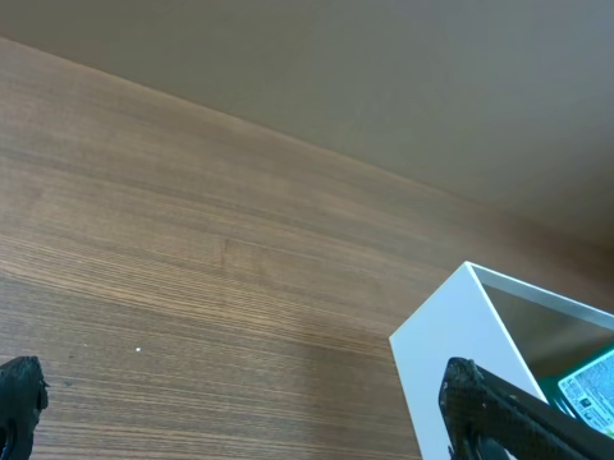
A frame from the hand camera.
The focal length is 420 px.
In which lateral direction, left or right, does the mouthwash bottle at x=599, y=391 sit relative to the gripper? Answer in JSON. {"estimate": "right"}
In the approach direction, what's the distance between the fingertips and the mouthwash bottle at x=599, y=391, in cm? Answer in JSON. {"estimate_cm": 16}
